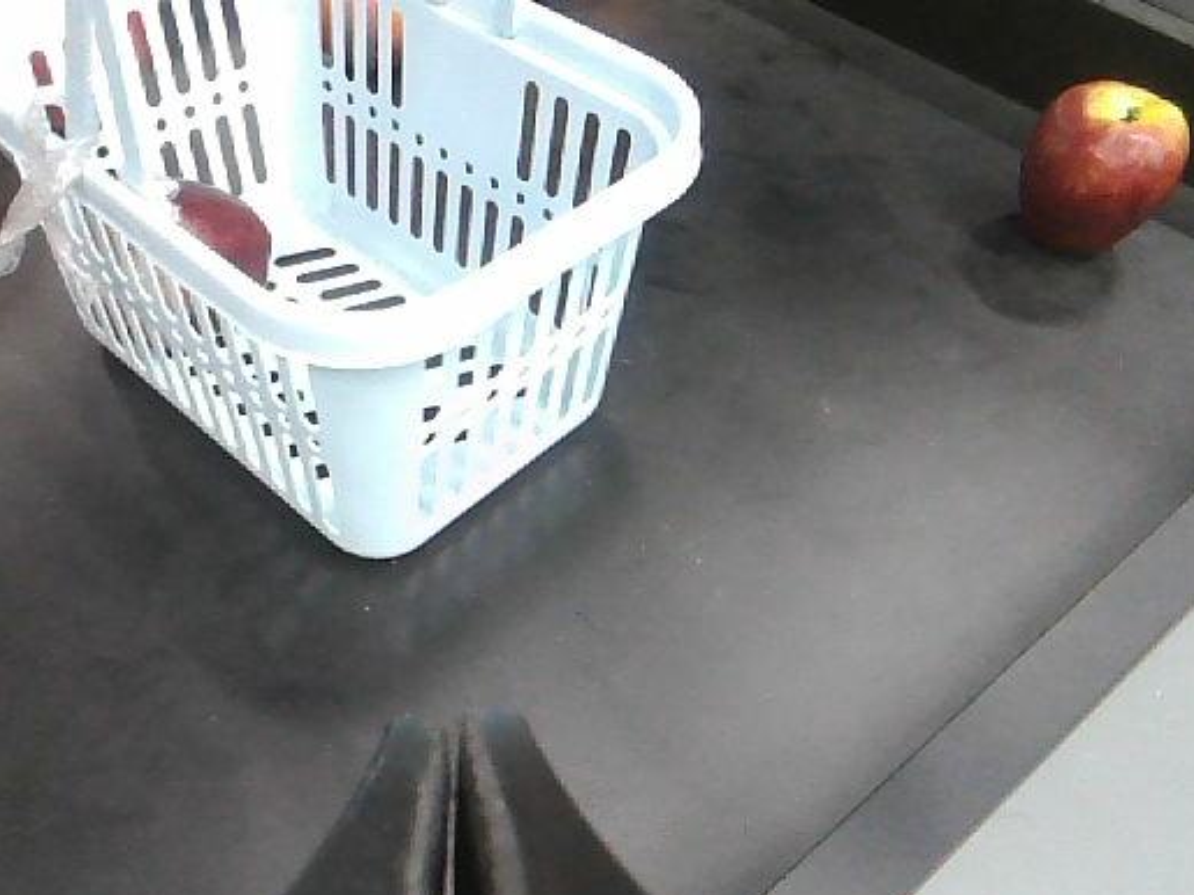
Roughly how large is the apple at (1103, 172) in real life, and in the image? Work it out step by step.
Actual span ≈ 6.9 cm
Edge pixels: (1029, 138), (1164, 200)
Span in pixels = √((1164 - 1029)² + (200 - 138)²) = 149 px
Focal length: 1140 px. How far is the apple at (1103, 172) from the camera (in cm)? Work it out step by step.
Distance from the camera = focal length × actual span / span in pixels = 1140 × 6.9 / 149 = 52.8 cm
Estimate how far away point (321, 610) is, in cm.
45.3
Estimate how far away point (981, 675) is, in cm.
43.8
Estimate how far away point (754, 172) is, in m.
0.65
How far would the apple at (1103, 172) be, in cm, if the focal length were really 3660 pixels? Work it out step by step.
Distance from the camera = focal length × actual span / span in pixels = 3660 × 6.9 / 149 = 169.5 cm
